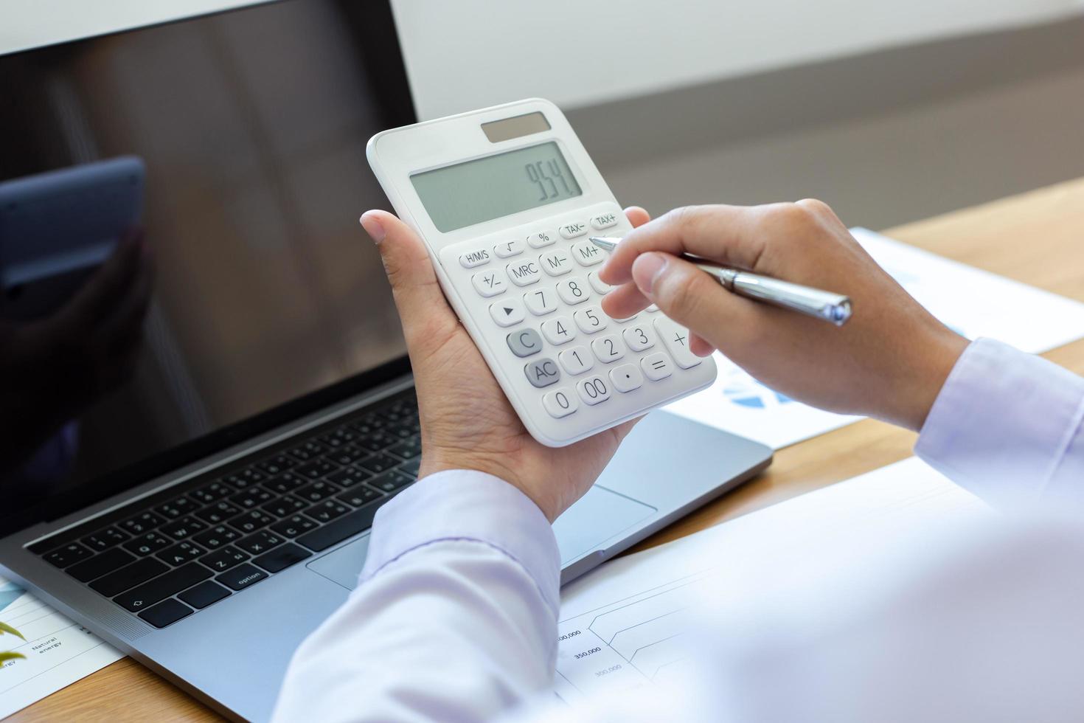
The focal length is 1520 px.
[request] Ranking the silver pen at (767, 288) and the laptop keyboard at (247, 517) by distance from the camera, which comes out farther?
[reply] laptop keyboard
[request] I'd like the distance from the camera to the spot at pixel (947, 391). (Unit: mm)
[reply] 622
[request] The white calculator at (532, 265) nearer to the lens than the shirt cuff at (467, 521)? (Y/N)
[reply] N
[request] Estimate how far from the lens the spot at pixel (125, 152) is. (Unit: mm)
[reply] 798
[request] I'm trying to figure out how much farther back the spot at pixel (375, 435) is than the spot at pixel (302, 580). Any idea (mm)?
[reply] 128
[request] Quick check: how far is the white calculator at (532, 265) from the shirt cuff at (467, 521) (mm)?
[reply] 153
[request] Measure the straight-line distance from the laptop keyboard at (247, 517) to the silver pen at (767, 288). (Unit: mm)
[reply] 299
